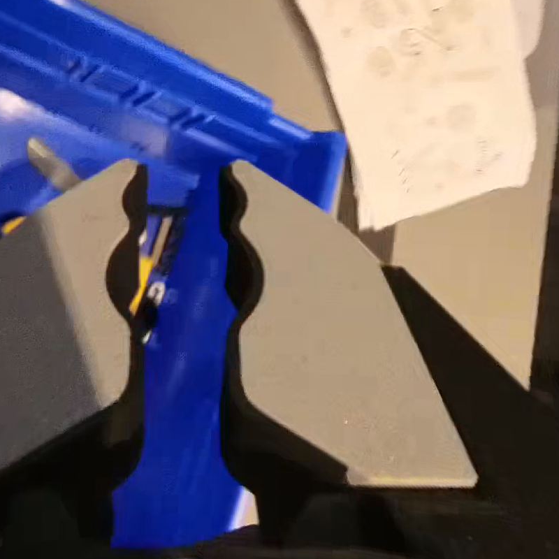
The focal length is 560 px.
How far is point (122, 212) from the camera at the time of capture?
0.335 feet

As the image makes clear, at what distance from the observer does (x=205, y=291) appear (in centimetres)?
26.0

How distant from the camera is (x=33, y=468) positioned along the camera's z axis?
64 mm

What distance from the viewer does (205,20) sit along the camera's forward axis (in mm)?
291

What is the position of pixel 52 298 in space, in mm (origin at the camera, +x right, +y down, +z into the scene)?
(-36, 2, 83)

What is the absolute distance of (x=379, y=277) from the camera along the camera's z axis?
9.8cm

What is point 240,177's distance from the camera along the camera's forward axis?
4.60 inches

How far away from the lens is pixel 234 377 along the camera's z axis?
0.077m

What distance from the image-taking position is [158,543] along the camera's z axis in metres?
0.235

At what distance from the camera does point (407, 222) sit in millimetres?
382
